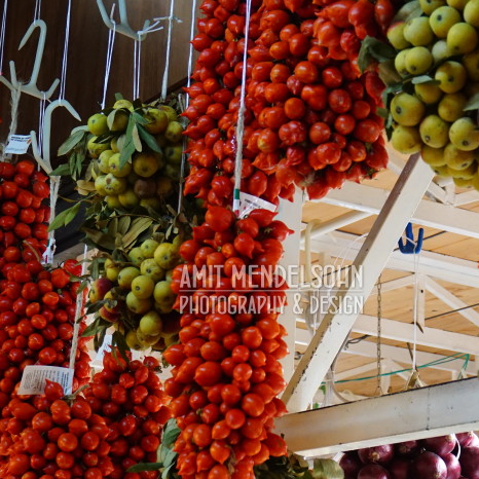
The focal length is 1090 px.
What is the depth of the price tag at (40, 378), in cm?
248.2
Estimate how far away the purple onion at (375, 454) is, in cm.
263.9
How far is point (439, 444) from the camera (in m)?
2.668
